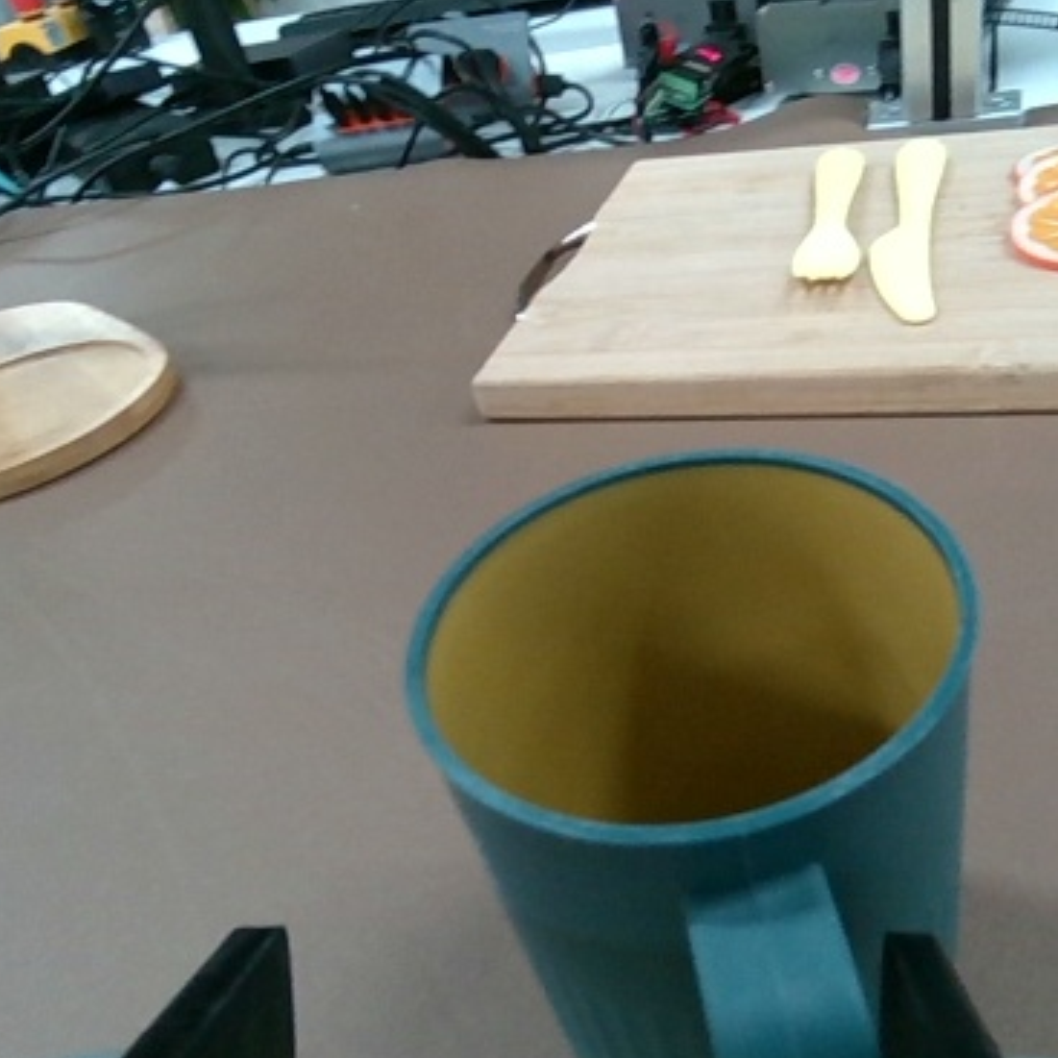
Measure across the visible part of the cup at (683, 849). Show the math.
True size ≈ 7.0 cm
Edge pixels: (473, 835), (959, 868)
Apparent size = √((959 − 473)² + (868 − 835)²) = 487 px
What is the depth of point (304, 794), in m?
0.283
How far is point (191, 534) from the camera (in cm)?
39.5
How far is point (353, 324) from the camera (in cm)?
52.4
